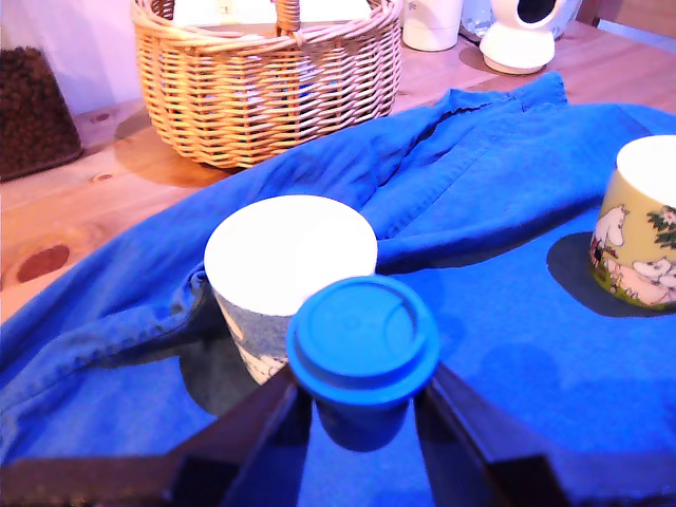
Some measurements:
What's the camera depth reading for the dark blue coffee capsule at pixel [363, 340], in cm? A rough figure will do. 10
Depth estimate for the white-rimmed coffee cup at pixel [289, 250], please. Report lengths in cm. A rough figure will do. 24
Looking at this photo, what's the depth of pixel [313, 336], in cm? A rough figure will do. 11
Report the depth value at pixel [243, 18]. Report lengths in cm. A rough figure will do. 35
Tell me the distance from the viewpoint to pixel [80, 167]. Report lengths in cm. A rough figure will do. 43
